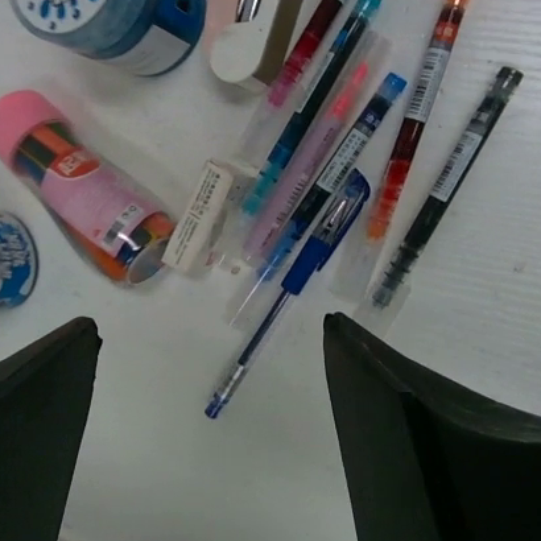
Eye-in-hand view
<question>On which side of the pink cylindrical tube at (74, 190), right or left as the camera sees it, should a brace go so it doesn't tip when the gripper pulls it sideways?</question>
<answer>right</answer>
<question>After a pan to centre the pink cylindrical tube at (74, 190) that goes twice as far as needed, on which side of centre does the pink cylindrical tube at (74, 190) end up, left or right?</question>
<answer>right</answer>
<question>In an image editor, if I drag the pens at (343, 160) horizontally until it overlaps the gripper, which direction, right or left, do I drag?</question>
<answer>left</answer>
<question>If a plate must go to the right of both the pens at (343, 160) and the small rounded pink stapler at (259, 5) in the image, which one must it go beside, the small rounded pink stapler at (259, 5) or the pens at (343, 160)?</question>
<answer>the pens</answer>
